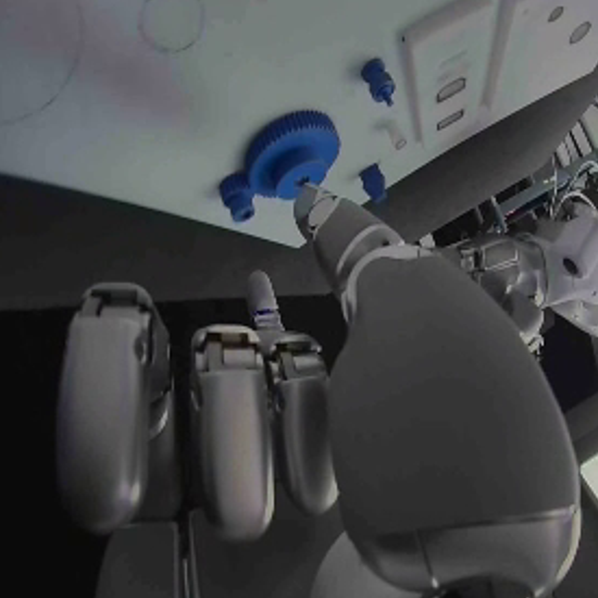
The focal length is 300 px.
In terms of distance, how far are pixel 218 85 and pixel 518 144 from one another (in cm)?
41.4

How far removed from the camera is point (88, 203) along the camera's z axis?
0.137 m

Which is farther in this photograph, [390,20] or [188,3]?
[390,20]

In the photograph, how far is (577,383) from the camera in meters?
2.013

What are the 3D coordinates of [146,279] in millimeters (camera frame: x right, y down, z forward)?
(-135, -14, 242)

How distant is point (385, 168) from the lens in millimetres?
249

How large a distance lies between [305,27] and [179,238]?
0.512ft

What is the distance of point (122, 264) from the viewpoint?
0.665 feet

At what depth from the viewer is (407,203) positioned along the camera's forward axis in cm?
36.8

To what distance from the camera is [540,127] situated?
0.283 m

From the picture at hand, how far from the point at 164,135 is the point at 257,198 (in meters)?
0.095

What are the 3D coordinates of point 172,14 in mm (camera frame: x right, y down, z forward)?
(-45, -76, 77)

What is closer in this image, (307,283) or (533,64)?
(533,64)

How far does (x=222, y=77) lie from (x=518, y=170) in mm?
564

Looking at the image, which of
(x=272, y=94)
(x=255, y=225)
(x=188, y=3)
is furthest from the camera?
(x=255, y=225)

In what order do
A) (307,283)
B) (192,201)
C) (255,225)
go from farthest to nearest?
(307,283)
(255,225)
(192,201)

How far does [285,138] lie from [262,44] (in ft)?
0.159

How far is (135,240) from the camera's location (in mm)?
190

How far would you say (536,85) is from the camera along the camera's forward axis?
0.593 ft

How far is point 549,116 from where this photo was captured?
0.855 feet

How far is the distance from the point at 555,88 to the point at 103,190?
382 mm

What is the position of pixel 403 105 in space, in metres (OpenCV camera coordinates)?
(0.068, -0.105, 0.172)

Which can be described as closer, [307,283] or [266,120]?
[266,120]
